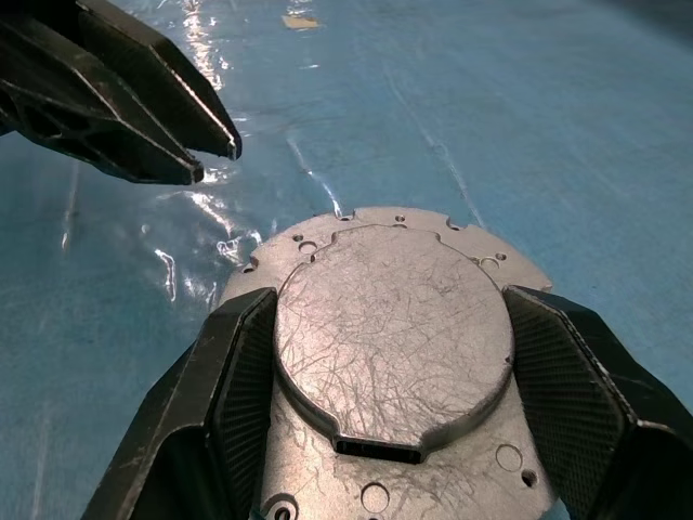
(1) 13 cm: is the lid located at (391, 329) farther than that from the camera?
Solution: no
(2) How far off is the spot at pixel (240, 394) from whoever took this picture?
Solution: 7.1 cm
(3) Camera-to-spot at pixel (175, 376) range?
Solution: 6.8 cm
